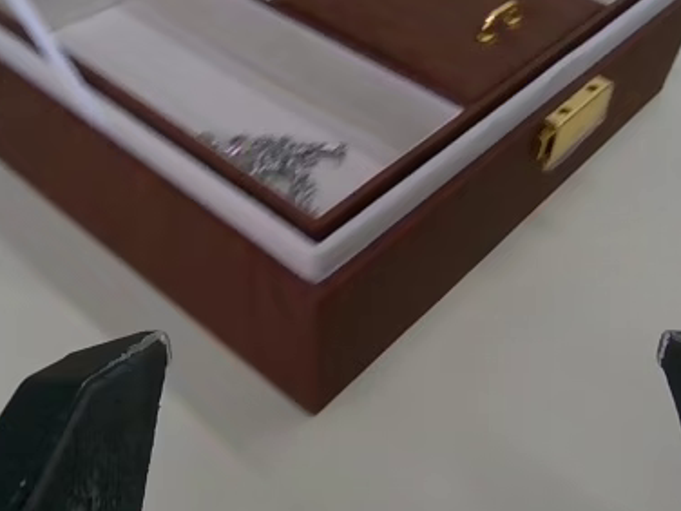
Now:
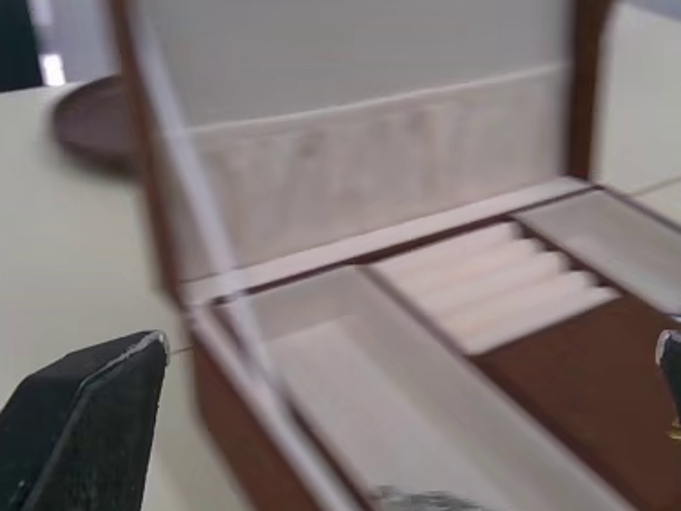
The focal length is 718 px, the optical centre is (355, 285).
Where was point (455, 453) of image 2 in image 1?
[271, 102]
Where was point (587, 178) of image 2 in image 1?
out of view
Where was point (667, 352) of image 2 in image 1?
on the gripper
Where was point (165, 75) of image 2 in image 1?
out of view
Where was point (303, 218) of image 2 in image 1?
out of view
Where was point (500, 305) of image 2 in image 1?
out of view
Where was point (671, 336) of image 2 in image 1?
on the gripper
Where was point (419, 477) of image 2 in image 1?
[237, 128]
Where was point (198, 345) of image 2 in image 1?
out of view
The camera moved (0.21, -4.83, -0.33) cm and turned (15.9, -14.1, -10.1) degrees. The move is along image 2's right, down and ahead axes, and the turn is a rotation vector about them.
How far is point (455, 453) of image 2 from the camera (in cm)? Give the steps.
Same point in image 1: (271, 102)
Lens distortion: small
Without the rotation = (271, 102) rotated by (-15.9, 14.1, 10.1) degrees = (464, 309)
Disparity in y = 309 − 453 = -144 px
Pixels from centre = 309 − 285 = 24 px
Depth = (focal length × move down − pixels from centre × move ahead) ÷ disparity = (718 × (-4.83) − 24 × (-0.33)) ÷ (-144) = (-3467.94 − (-7.92)) ÷ (-144) = -3460.02 ÷ (-144) = 24.0 cm
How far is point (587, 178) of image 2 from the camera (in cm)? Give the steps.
Same point in image 1: out of view, so can't triangulate
Depth ≈ 37.6 cm
